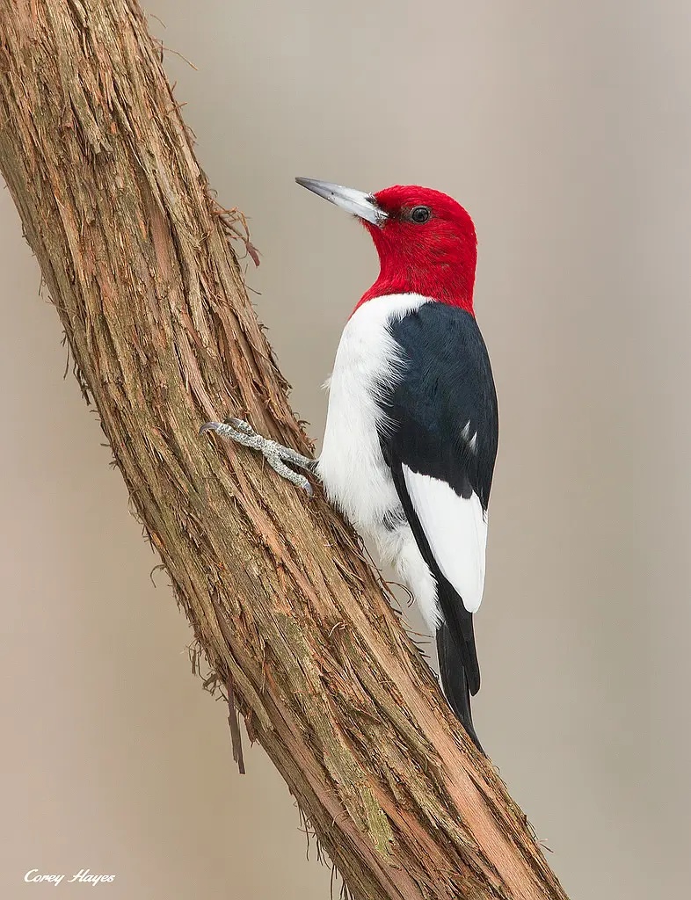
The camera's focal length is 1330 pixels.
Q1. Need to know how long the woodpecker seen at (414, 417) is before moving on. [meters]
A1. approximately 0.196 meters

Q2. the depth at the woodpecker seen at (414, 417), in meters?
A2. approximately 0.454 meters

